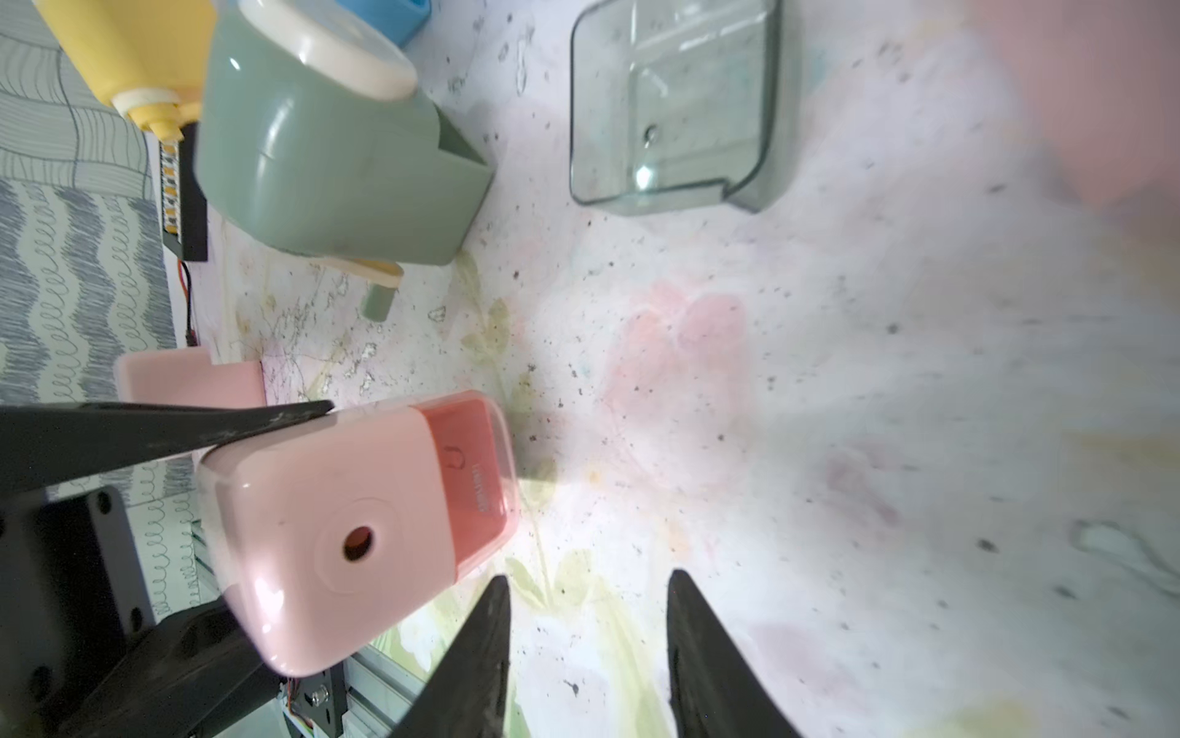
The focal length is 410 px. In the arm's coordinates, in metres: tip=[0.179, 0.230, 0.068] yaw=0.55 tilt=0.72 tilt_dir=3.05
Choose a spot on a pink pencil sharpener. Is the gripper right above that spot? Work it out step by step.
Pink pencil sharpener: at (332, 537)
Spot straight below the gripper: (683, 512)
Offset right in the picture ≈ -0.059 m
Offset up in the picture ≈ 0.008 m (as if seen from straight overhead; perspective puts the point's pixel below the landing spot)
Picture right, in the arm's axes = (cos(yaw), sin(yaw)) = (cos(0.55), sin(0.55)) = (0.853, 0.523)
Picture up, in the arm's axes = (-sin(yaw), cos(yaw)) = (-0.523, 0.853)
Move = offset right * picture right + offset up * picture up = -0.059 * (0.853, 0.523) + 0.008 * (-0.523, 0.853) = (-0.055, -0.024) m
Goal = tip + move = (0.179, 0.230) + (-0.055, -0.024) = (0.124, 0.206) m
Length of the move = sqrt((-0.055)^2 + (-0.024)^2) = 0.060 m
Lined up (within 0.02 m)? 0.060 >= 0.02, so no
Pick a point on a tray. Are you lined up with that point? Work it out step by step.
Tray: at (475, 470)
Spot straight below the gripper: (683, 512)
Offset right in the picture ≈ -0.058 m
Offset up in the picture ≈ 0.013 m
Picture right, in the arm's axes = (cos(yaw), sin(yaw)) = (cos(0.55), sin(0.55)) = (0.853, 0.523)
Picture up, in the arm's axes = (-sin(yaw), cos(yaw)) = (-0.523, 0.853)
Move = offset right * picture right + offset up * picture up = -0.058 * (0.853, 0.523) + 0.013 * (-0.523, 0.853) = (-0.056, -0.019) m
Goal = tip + move = (0.179, 0.230) + (-0.056, -0.019) = (0.123, 0.211) m
Length of the move = sqrt((-0.056)^2 + (-0.019)^2) = 0.059 m
Lined up (within 0.02 m)? 0.059 >= 0.02, so no
